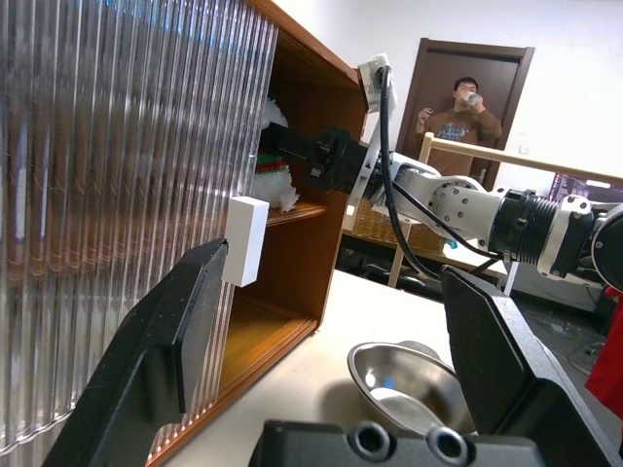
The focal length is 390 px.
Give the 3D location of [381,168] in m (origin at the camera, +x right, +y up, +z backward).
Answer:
(0.062, 0.059, -0.344)

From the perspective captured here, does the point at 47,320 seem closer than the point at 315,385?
Yes

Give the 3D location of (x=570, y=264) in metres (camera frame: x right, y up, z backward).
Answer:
(0.199, -0.023, -0.291)

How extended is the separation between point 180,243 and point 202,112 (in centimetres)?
7.9

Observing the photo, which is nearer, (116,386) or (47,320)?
(116,386)

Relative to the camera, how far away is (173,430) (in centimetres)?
28.2

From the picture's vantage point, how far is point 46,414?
0.18m

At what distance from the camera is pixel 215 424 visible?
32.7cm

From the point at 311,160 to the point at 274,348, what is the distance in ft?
0.70

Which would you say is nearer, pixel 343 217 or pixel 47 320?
pixel 47 320

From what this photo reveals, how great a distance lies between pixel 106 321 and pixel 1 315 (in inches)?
1.99

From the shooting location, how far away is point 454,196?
33.4cm

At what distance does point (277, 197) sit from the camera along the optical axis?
369mm

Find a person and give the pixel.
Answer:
(465, 106)

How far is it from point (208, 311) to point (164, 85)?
0.14 meters

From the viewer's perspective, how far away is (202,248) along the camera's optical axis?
9.8 cm

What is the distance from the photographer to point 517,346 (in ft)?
0.24

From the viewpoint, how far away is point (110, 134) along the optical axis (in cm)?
17.0
